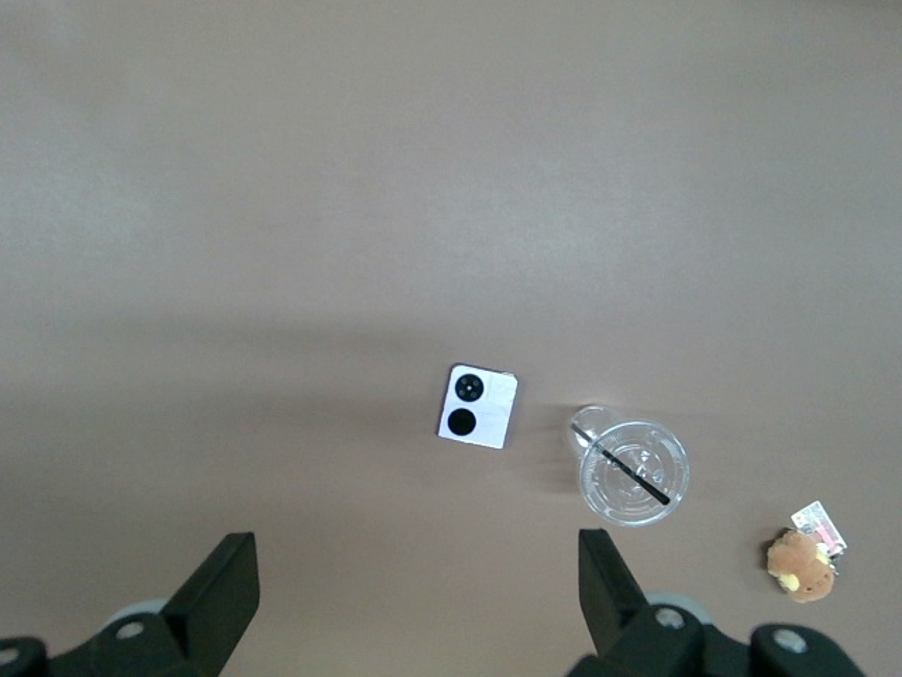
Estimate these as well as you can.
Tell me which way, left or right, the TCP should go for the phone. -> right
